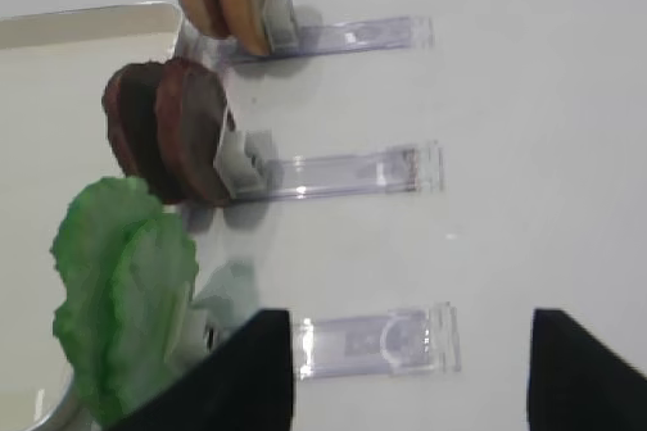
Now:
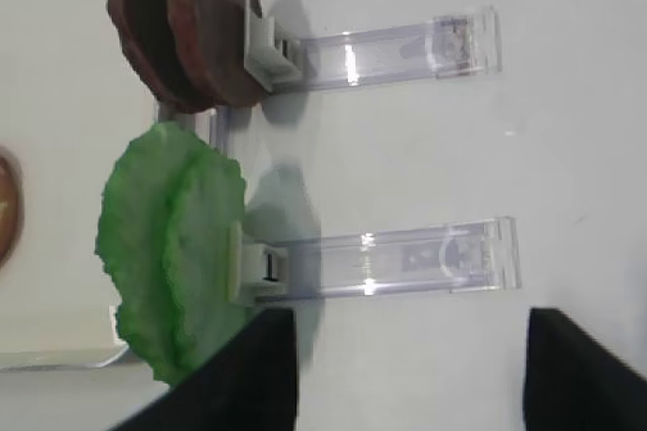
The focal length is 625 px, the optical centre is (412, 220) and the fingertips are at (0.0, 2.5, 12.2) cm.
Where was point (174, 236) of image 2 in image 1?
[127, 259]
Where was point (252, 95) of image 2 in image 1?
[218, 194]
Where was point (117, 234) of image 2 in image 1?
[76, 239]
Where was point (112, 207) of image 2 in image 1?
[76, 216]
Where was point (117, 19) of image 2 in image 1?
[109, 107]
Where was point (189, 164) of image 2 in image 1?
[152, 218]
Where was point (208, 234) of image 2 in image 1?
[157, 279]
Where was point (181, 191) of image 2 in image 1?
[140, 229]
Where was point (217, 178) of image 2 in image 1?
[174, 243]
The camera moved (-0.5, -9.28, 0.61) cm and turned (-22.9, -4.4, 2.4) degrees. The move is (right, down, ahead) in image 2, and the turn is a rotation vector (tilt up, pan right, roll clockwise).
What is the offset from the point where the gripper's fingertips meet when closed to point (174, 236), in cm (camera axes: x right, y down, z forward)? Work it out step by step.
Match in image 1: (127, 259)
Lens distortion: small
Corrected for the turn = (127, 259) rotated by (22.9, 4.4, -2.4) degrees = (167, 15)
Disparity in y = 15 - 236 = -221 px
Pixels from centre = 15 - 220 = -205 px
Depth = (focal length * move down - pixels from centre * move ahead) / disparity = (625 * (-9.28) - (-205) * 0.61) / (-221) = (-5800 - (-125.05)) / (-221) = -5674.95 / (-221) = 25.7 cm
Right of the camera = (x - centre x) * depth / focal length = (174 - 412) * 25.7 / 625 = -9.8 cm
Down from the camera = (y - centre y) * depth / focal length = (236 - 220) * 25.7 / 625 = 0.7 cm
From the fingertips = (right, down, depth) - fingertips = (-9.8, 0.7, 25.7) - (0.0, 2.5, 12.2) = (-9.8, -1.8, 13.5) cm
If I closed now, would that point be between the fingertips? no
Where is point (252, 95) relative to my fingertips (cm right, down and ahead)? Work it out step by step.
Match in image 1: (218, 194)
Lens distortion: small
Corrected for the turn = (218, 194) rotated by (22.9, 4.4, -2.4) degrees = (247, -63)
Disparity in y = -63 - 95 = -158 px
Pixels from centre = -63 - 220 = -283 px
Depth = (focal length * move down - pixels from centre * move ahead) / disparity = (625 * (-9.28) - (-283) * 0.61) / (-158) = (-5800 - (-172.63)) / (-158) = -5627.37 / (-158) = 35.6 cm
Right of the camera = (x - centre x) * depth / focal length = (252 - 412) * 35.6 / 625 = -9.1 cm
Down from the camera = (y - centre y) * depth / focal length = (95 - 220) * 35.6 / 625 = -7.1 cm
From the fingertips = (right, down, depth) - fingertips = (-9.1, -7.1, 35.6) - (0.0, 2.5, 12.2) = (-9.1, -9.6, 23.4) cm
If I closed now, would that point be between the fingertips? no
